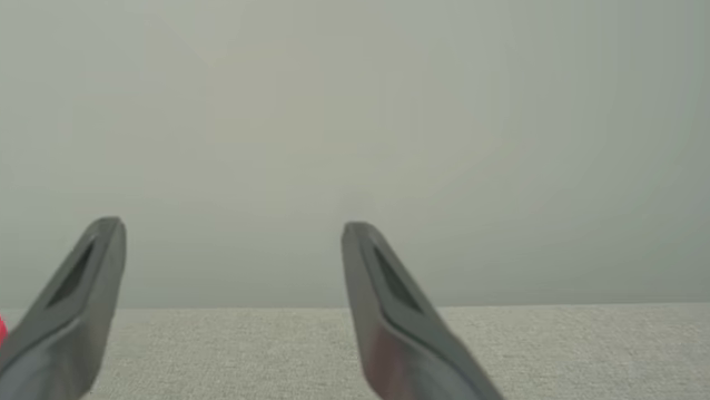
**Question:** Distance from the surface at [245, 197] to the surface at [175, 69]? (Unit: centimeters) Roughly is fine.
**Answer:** 16

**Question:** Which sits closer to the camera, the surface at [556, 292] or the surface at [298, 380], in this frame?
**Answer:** surface at [298, 380]

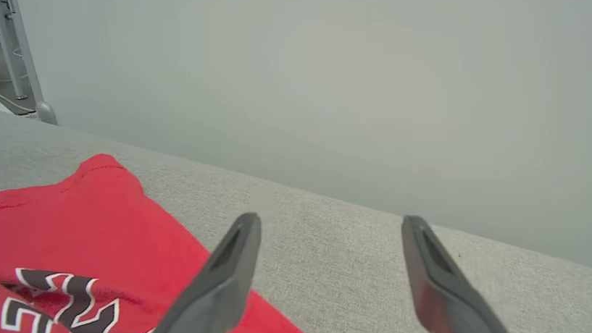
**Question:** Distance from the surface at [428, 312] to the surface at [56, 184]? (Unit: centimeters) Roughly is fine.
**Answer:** 34

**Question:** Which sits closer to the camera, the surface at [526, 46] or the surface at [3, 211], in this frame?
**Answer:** surface at [3, 211]

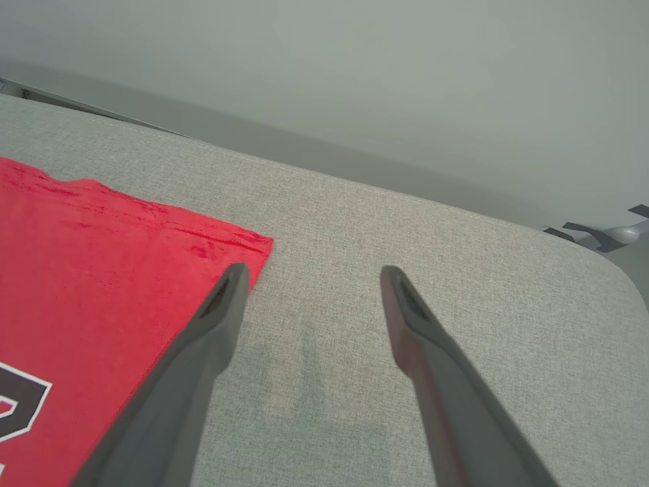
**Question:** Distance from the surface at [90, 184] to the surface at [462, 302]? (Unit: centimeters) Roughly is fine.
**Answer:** 32

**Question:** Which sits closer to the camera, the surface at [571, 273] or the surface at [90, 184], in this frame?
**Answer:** surface at [90, 184]

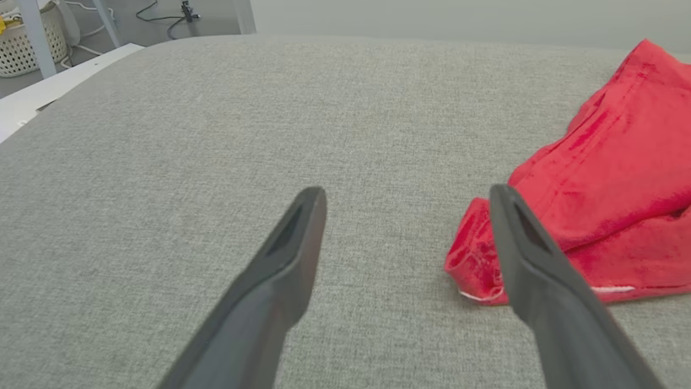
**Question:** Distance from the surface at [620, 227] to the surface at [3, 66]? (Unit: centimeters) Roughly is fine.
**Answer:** 131

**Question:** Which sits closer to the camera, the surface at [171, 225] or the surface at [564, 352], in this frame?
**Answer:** surface at [564, 352]

